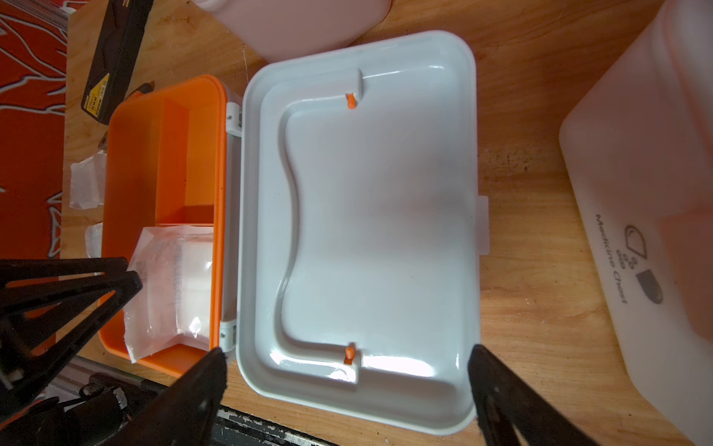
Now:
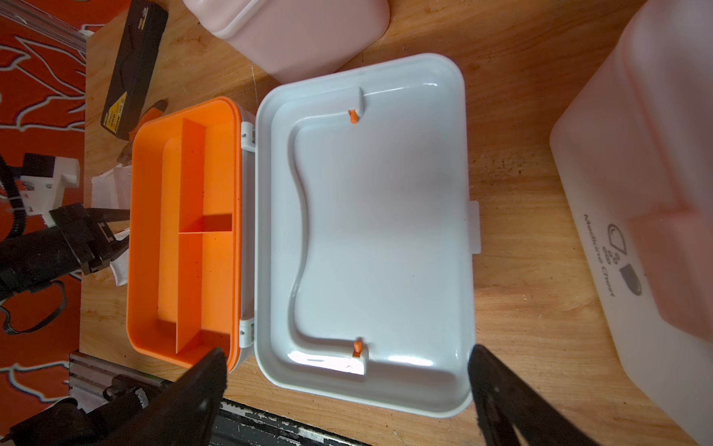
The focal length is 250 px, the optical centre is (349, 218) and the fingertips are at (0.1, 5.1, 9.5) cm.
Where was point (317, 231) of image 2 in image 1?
[308, 226]
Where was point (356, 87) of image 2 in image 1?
[355, 69]
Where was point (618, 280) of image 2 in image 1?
[633, 286]
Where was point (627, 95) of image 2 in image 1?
[668, 77]
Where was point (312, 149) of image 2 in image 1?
[305, 137]
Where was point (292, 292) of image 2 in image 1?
[279, 292]
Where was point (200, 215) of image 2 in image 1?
[180, 206]
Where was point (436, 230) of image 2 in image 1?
[438, 227]
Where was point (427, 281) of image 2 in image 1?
[428, 283]
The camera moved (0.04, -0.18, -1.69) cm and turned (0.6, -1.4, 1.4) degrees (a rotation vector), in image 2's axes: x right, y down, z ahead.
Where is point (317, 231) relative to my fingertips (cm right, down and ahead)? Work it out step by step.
Match in image 1: (308, 226)
Lens distortion: small
Corrected for the turn = (308, 226) rotated by (-0.6, 1.4, -1.4) degrees = (314, 230)
Disparity in x = 314 - 317 = -3 px, too small to triangulate
Depth: about 21.0 cm
Right of the camera = (x - centre x) * depth / focal length = (317 - 349) * 21.0 / 250 = -2.7 cm
Down from the camera = (y - centre y) * depth / focal length = (231 - 218) * 21.0 / 250 = 1.1 cm
Offset = (right, down, depth) - fingertips = (-2.7, 1.1, 21.0) - (0.1, 5.1, 9.5) = (-2.8, -4.0, 11.5) cm
Would closing now pinch that exact spot? no
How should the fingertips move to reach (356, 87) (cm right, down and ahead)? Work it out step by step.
Match in image 1: (355, 69)
Lens distortion: small
Corrected for the turn = (355, 69) rotated by (-0.6, 1.4, -1.4) degrees = (357, 72)
Disparity in y = 72 - 87 = -15 px
Pixels from centre = 72 - 218 = -146 px
Depth = (focal length * move down - pixels from centre * move ahead) / disparity = (250 * (-0.18) - (-146) * (-1.69)) / (-15) = (-45 - 246.74) / (-15) = -291.74 / (-15) = 19.4 cm
Right of the camera: about 0.6 cm
Down from the camera: about -9.5 cm
Offset = (right, down, depth) - fingertips = (0.6, -9.5, 19.4) - (0.1, 5.1, 9.5) = (0.5, -14.6, 9.9) cm
Would closing now pinch that exact spot? no
